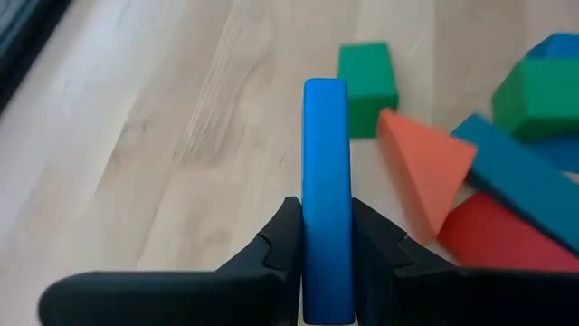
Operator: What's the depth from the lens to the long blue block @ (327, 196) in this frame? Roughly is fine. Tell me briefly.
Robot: Maybe 87 mm.
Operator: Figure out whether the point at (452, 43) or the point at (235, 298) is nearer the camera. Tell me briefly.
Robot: The point at (235, 298).
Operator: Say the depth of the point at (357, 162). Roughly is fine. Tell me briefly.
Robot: Estimated at 151 mm.
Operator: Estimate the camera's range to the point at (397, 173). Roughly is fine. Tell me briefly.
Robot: 132 mm or so.
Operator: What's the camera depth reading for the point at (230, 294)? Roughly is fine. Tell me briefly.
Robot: About 35 mm from the camera.
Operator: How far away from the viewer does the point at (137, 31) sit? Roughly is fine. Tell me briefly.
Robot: I'd say 225 mm.
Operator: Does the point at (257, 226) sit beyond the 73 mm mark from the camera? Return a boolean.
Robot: true
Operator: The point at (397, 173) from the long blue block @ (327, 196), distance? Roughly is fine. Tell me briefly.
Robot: Around 59 mm.
